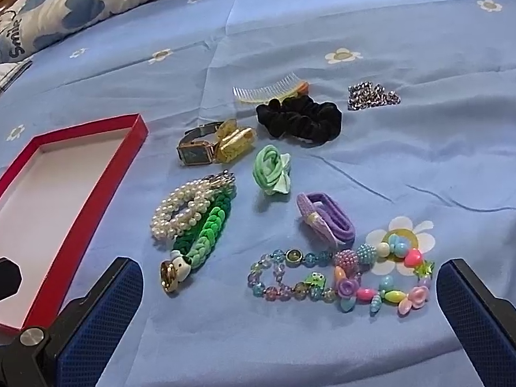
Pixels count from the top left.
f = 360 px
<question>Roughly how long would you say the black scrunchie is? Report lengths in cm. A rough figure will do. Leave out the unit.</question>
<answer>9</answer>
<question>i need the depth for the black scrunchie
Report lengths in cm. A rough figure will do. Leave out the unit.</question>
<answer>33</answer>
